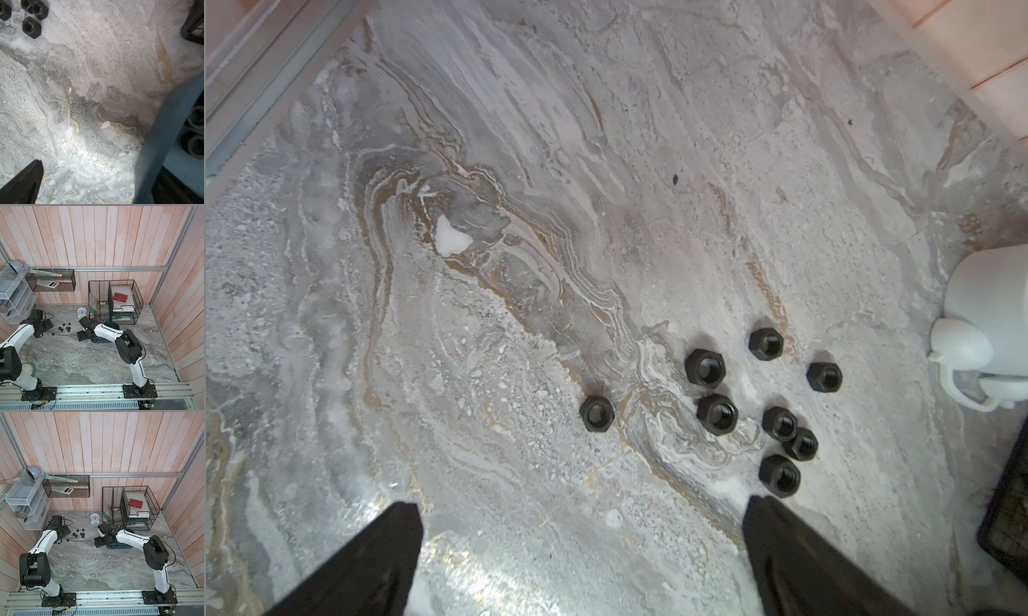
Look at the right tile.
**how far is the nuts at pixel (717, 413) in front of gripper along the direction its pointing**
around 10.3cm

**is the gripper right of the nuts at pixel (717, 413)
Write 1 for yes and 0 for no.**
0

